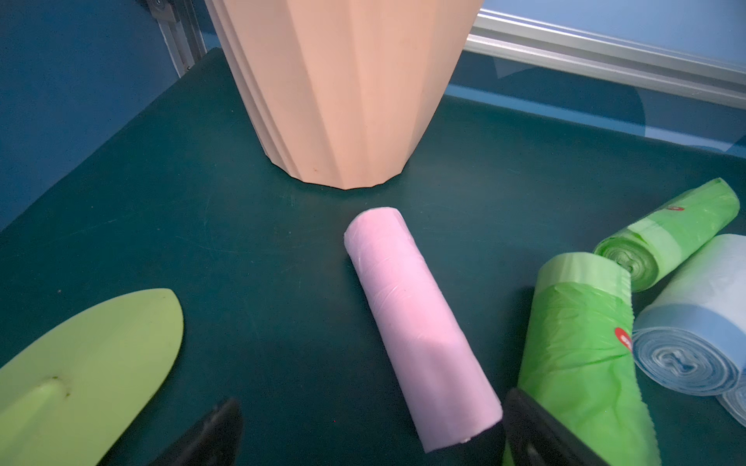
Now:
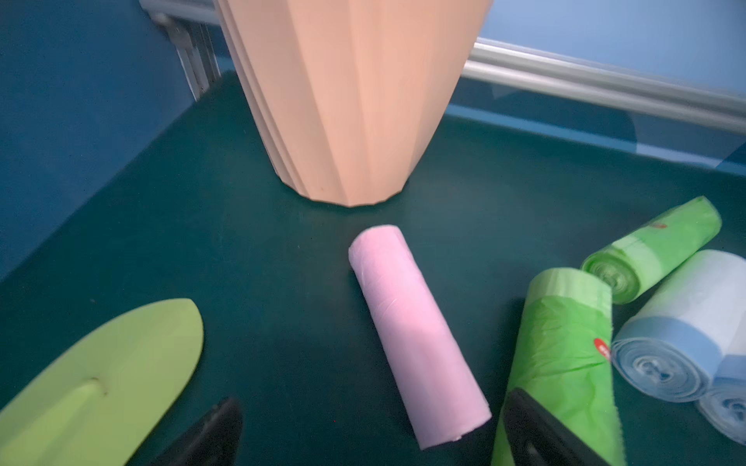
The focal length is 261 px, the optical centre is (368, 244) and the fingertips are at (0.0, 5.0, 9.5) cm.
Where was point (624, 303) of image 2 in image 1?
[640, 290]
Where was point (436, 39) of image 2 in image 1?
out of view
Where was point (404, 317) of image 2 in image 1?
[406, 306]
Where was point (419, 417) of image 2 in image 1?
[424, 417]
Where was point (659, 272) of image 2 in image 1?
[678, 256]
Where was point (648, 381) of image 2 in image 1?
[668, 373]
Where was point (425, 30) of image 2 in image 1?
out of view
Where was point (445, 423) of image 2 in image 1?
[453, 424]
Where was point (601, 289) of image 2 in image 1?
[620, 274]
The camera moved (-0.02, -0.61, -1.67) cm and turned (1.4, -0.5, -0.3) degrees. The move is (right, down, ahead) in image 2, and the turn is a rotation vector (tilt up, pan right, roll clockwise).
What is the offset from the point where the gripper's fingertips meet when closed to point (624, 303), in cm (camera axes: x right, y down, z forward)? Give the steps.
In image 1: (640, 290)
Lens distortion: small
Without the rotation = (640, 290) rotated by (-1.4, 0.5, 0.3) degrees = (646, 299)
Parallax in x = 646 - 624 = 22 px
Pixels from centre = 646 - 368 = 278 px
Depth = (focal length × move right - pixels from centre × move ahead) / parallax = (261 × (-0.02) - 278 × (-1.67)) / 22 = (-5.22 - (-464.26)) / 22 = 459.04 / 22 = 20.9 cm
Right of the camera ≈ 20.5 cm
Down from the camera ≈ 4.3 cm
Offset = (right, down, depth) - fingertips = (20.5, 4.3, 20.9) - (0.0, 5.0, 9.5) = (20.5, -0.7, 11.4) cm
Would closing now pinch that exact spot? no
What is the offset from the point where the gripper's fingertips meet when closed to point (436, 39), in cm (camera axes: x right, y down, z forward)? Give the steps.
In image 1: out of view, so can't triangulate
Depth by eye ≈ 14.8 cm
Right of the camera ≈ 3.9 cm
Down from the camera ≈ -10.9 cm
Offset = (right, down, depth) - fingertips = (3.9, -10.9, 14.8) - (0.0, 5.0, 9.5) = (3.9, -15.9, 5.3) cm
Would closing now pinch that exact spot? no
